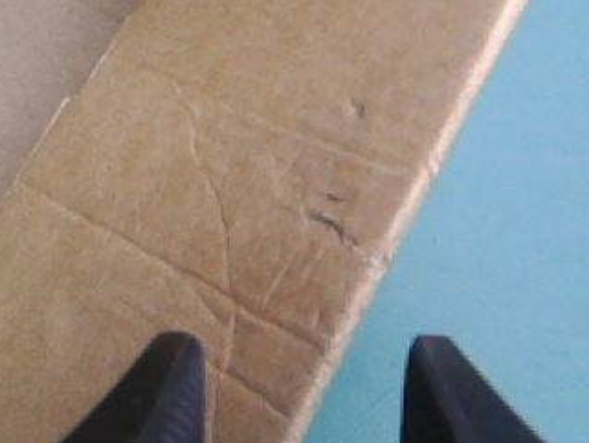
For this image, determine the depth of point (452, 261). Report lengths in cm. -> 27.9 centimetres
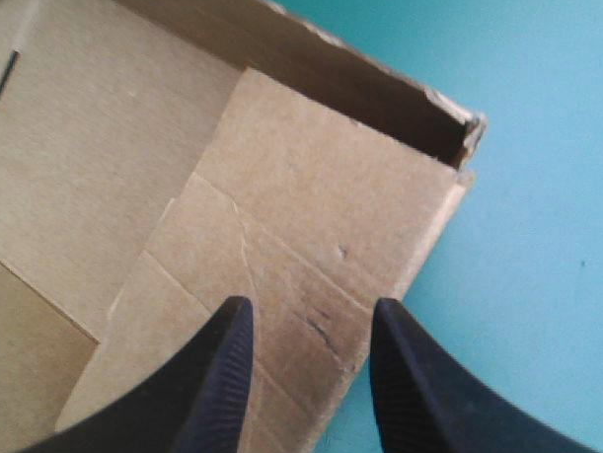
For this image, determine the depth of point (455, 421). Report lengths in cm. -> 7.1 centimetres
